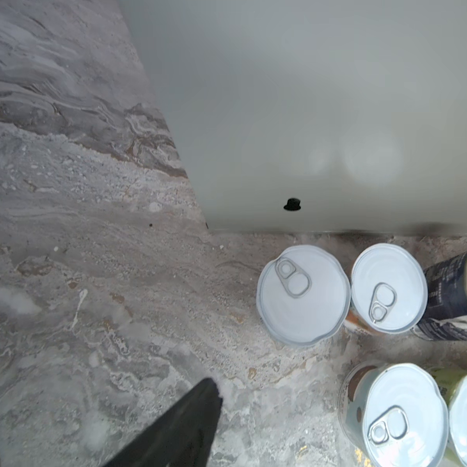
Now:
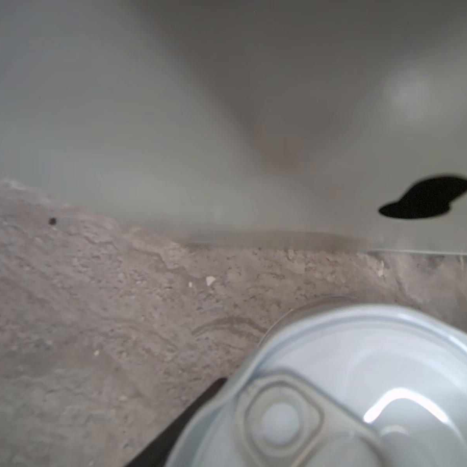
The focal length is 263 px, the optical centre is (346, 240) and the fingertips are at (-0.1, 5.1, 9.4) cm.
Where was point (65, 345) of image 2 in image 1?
[160, 273]
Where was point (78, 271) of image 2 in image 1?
[164, 244]
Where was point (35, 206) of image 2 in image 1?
[142, 219]
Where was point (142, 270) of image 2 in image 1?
[191, 243]
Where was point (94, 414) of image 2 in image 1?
[175, 299]
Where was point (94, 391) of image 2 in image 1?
[174, 290]
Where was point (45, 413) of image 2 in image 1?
[154, 299]
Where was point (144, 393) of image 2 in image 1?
[196, 291]
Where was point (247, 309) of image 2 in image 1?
[238, 257]
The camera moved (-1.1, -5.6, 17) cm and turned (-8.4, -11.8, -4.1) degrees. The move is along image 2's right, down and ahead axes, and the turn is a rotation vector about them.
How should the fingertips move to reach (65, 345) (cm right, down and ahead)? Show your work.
Same point in image 1: (160, 273)
Lens distortion: small
Without the rotation = (160, 273) rotated by (8.4, 11.8, 4.1) degrees = (232, 223)
Shift in x = 232 − 65 = 167 px
Pixels from centre = 232 − 346 = -114 px
Depth = (focal length × move right − pixels from centre × move ahead) ÷ shift = (263 × (-1.1) − (-114) × 17) ÷ 167 = (-289.3 − (-1938)) ÷ 167 = 1648.7 ÷ 167 = 9.9 cm
Right of the camera ≈ -10.6 cm
Down from the camera ≈ 3.7 cm
From the fingertips = (right, down, depth) − fingertips = (-10.6, 3.7, 9.9) − (-0.1, 5.1, 9.4) = (-10.5, -1.4, 0.5) cm
Between the fingers? no
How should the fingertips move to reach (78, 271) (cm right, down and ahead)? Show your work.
Same point in image 1: (164, 244)
Lens distortion: small
Without the rotation = (164, 244) rotated by (8.4, 11.8, 4.1) degrees = (235, 197)
Shift in x = 235 − 78 = 157 px
Pixels from centre = 235 − 346 = -111 px
Depth = (focal length × move right − pixels from centre × move ahead) ÷ shift = (263 × (-1.1) − (-111) × 17) ÷ 157 = (-289.3 − (-1887)) ÷ 157 = 1597.7 ÷ 157 = 10.2 cm
Right of the camera = (x − centre x) × depth ÷ focal length = (78 − 346) × 10.2 ÷ 263 = -10.4 cm
Down from the camera = (y − centre y) × depth ÷ focal length = (271 − 240) × 10.2 ÷ 263 = 1.2 cm
From the fingertips = (right, down, depth) − fingertips = (-10.4, 1.2, 10.2) − (-0.1, 5.1, 9.4) = (-10.3, -3.9, 0.8) cm
Between the fingers? no
